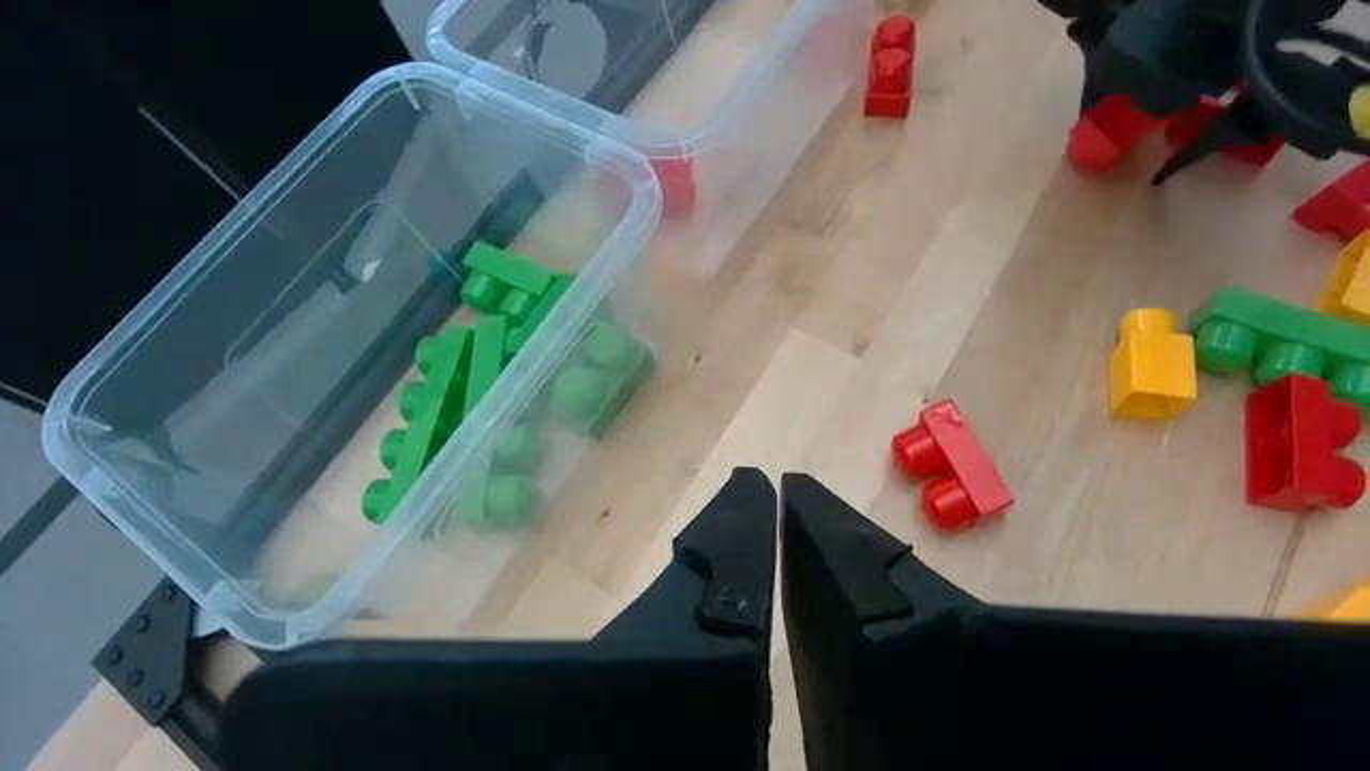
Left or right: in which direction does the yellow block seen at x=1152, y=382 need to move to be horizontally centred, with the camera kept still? Left.
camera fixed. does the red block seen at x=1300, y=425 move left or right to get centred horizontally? Left.
